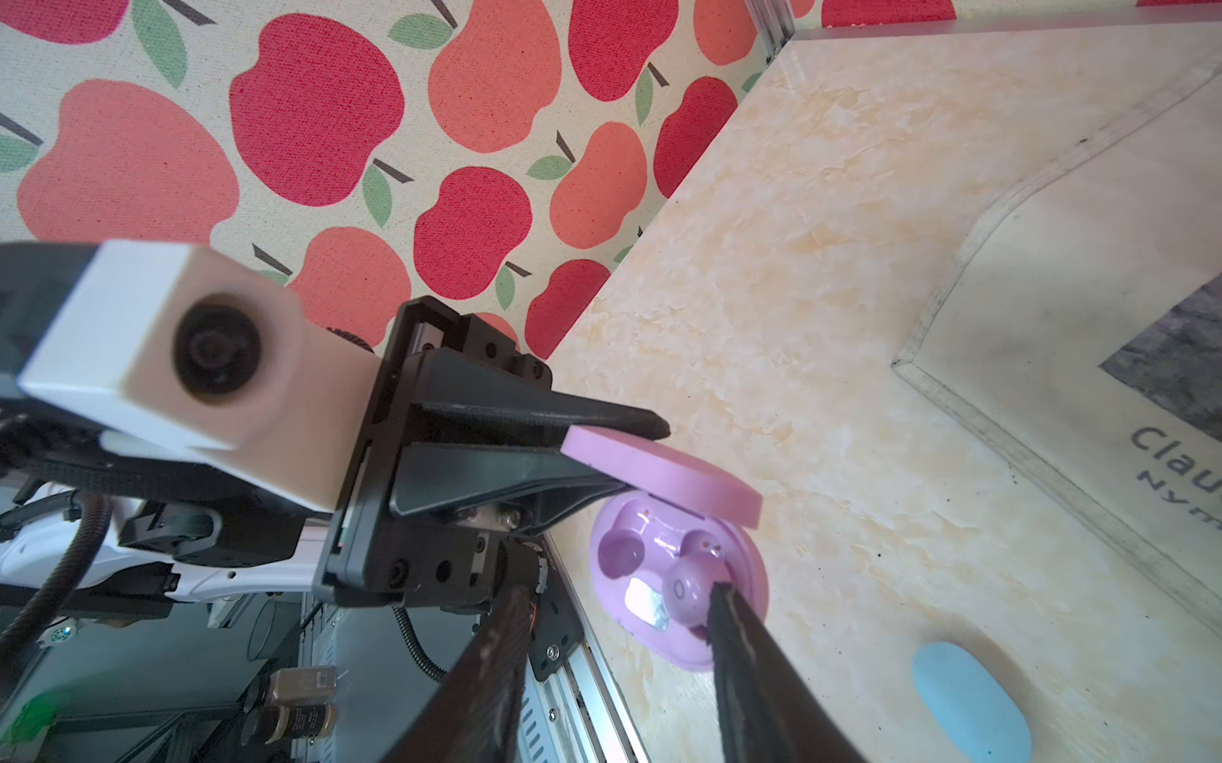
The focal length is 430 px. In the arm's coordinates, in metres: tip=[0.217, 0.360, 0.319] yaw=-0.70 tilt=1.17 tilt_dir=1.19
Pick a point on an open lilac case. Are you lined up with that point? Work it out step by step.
Open lilac case: pixel (612, 580)
Going straight down, the gripper lands at: (672, 622)
Offset right in the picture ~ -0.020 m
Offset up in the picture ~ 0.012 m
Picture right, in the arm's axes = (cos(yaw), sin(yaw)) = (cos(-0.70), sin(-0.70)) = (0.765, -0.644)
Picture up, in the arm's axes = (-sin(yaw), cos(yaw)) = (0.644, 0.765)
Move = offset right * picture right + offset up * picture up = -0.020 * (0.765, -0.644) + 0.012 * (0.644, 0.765) = (-0.008, 0.022) m
Target = tip + move = (0.217, 0.360) + (-0.008, 0.022) = (0.209, 0.382) m
Distance to move = sqrt((-0.008)**2 + 0.022**2) = 0.023 m
Lined up (within 0.02 m)? 0.023 >= 0.02, so no
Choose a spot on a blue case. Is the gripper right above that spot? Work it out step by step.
Blue case: pixel (969, 701)
Going straight down, the gripper lands at: (672, 622)
Offset right in the picture ~ 0.045 m
Offset up in the picture ~ -0.019 m
Picture right, in the arm's axes = (cos(yaw), sin(yaw)) = (cos(-0.70), sin(-0.70)) = (0.765, -0.644)
Picture up, in the arm's axes = (-sin(yaw), cos(yaw)) = (0.644, 0.765)
Move = offset right * picture right + offset up * picture up = 0.045 * (0.765, -0.644) + (-0.019) * (0.644, 0.765) = (0.022, -0.044) m
Target = tip + move = (0.217, 0.360) + (0.022, -0.044) = (0.239, 0.316) m
Distance to move = sqrt(0.022**2 + (-0.044)**2) = 0.049 m
Lined up (within 0.02 m)? 0.049 >= 0.02, so no
